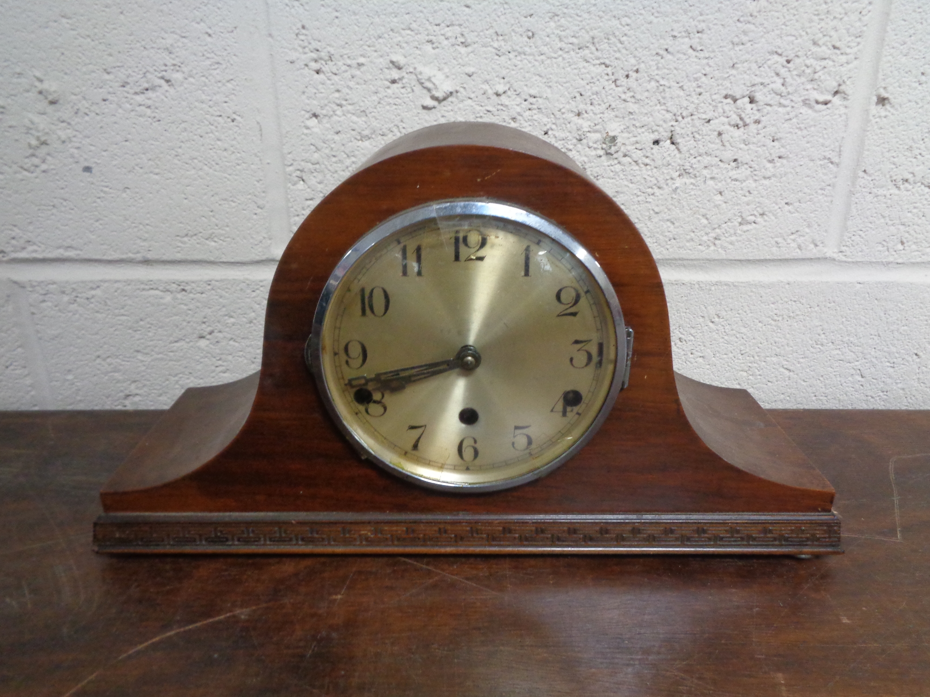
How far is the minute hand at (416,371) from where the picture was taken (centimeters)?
Around 49.6 centimeters.
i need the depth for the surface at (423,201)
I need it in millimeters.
It's about 474 millimeters away.
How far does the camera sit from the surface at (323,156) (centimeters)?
I'd say 65.4 centimeters.
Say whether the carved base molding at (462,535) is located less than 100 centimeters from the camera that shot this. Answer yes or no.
Yes
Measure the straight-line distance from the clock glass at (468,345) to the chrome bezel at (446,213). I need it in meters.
It's about 0.074 meters.
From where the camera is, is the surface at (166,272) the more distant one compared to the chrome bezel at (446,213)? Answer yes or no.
Yes
